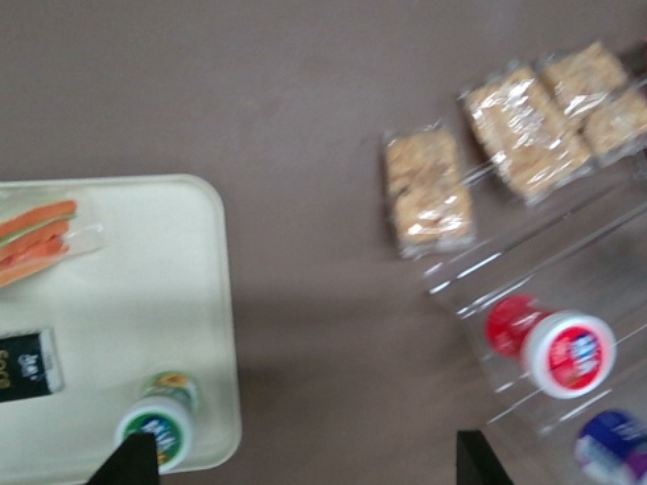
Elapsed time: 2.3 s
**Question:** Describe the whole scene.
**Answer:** A white tray on a brownish-grey surface holds a clear packet with orange and green contents, a dark packet and a small bottle with a green label. On the right are clear-wrapped, light brown blocks that look like crackers or noodles, next to a clear plastic container with a red bottle and a blue and purple item. Two black gripper tips show at the bottom edge.

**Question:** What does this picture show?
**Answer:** It shows packaged food-like items and small bottles on and around a white tray and a clear plastic container, seen from above a brownish-grey surface.

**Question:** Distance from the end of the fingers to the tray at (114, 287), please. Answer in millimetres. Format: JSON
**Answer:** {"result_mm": 344}

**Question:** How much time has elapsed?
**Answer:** 2.3 s

